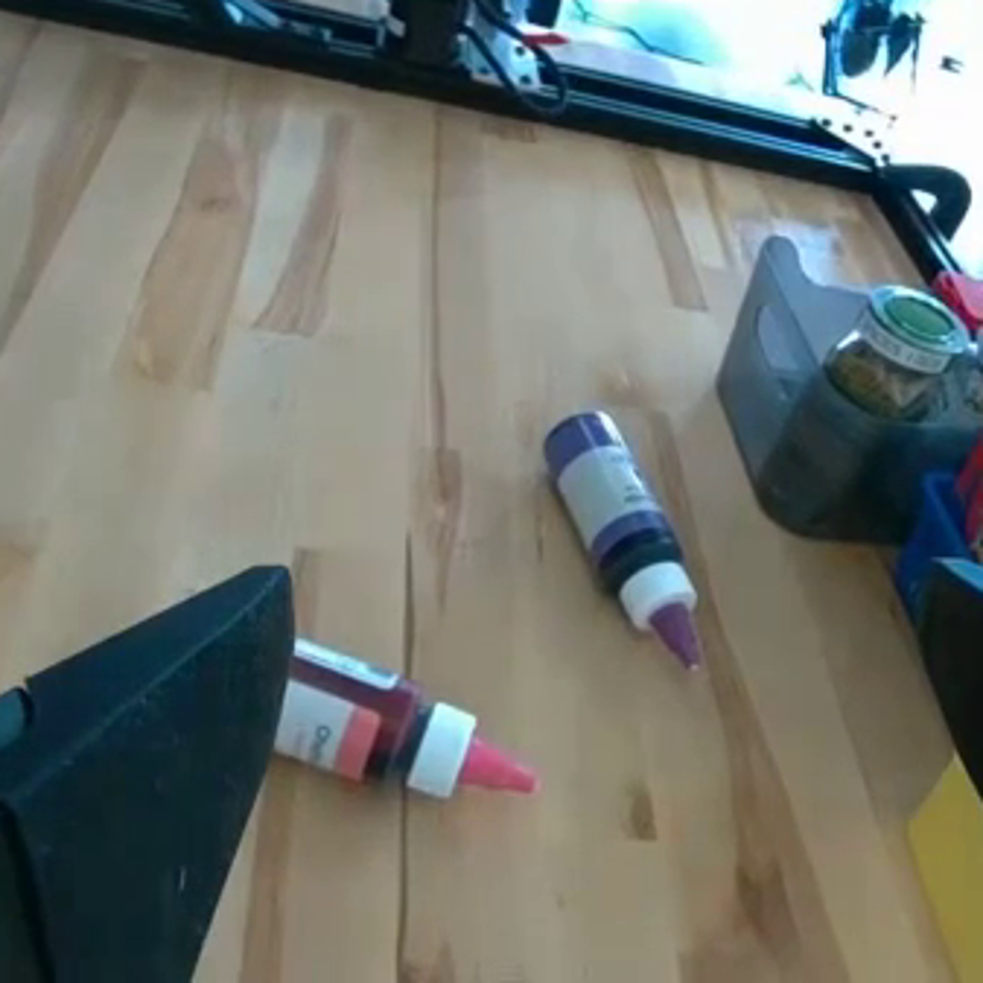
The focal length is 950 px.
Robot, is the purple-capped bottle located at (619, 520) under 0.1m from your finger tips?

no

fingertips to the lid located at (438, 762) under 0.16m?

no

How far to the left or right of where the gripper is pointing is the purple cap located at (672, 622)?

0.041m to the right

The red-capped bottle located at (366, 730), left of the hand or right of it?

left

How far must you still advance to be level with the purple cap located at (672, 622)?

about 0.223m

vertical distance from gripper axis to the red-capped bottle located at (366, 730) (end-effector frame)?

0.124m down

